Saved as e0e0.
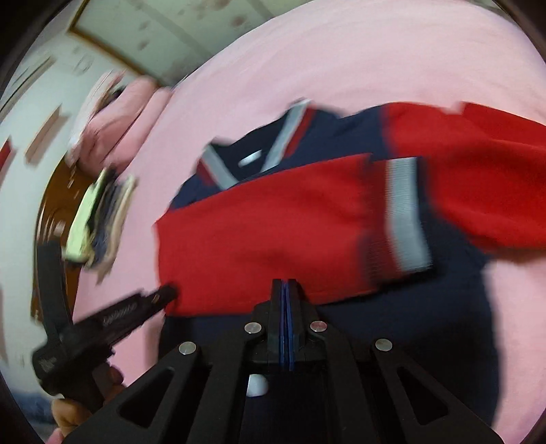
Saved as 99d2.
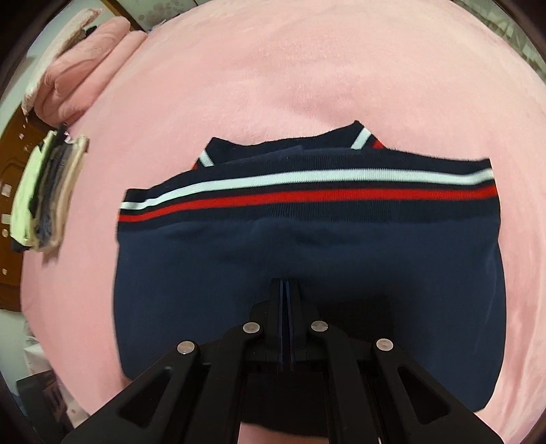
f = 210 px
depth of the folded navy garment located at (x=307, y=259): 13 cm.
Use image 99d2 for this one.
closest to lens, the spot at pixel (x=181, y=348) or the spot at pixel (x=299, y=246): The spot at pixel (x=181, y=348).
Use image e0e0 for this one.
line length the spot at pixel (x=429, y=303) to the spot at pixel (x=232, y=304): 14 cm.
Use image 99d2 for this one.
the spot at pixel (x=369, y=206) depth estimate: 12 cm.
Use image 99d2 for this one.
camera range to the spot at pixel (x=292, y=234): 13 cm.
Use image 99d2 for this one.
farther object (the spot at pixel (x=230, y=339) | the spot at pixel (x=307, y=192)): The spot at pixel (x=307, y=192).
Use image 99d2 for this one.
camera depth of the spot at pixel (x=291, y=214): 13 cm.
